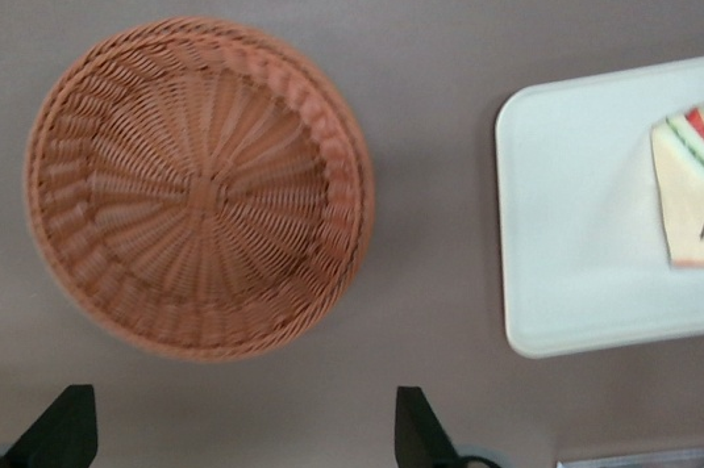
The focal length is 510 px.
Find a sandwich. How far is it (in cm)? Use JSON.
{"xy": [680, 184], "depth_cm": 46.7}
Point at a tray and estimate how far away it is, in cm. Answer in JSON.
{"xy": [567, 237], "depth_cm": 48.4}
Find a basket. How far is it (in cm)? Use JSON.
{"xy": [199, 188], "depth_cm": 46.6}
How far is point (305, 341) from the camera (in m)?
0.521
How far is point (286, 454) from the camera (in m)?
0.562
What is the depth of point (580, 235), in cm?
48.4
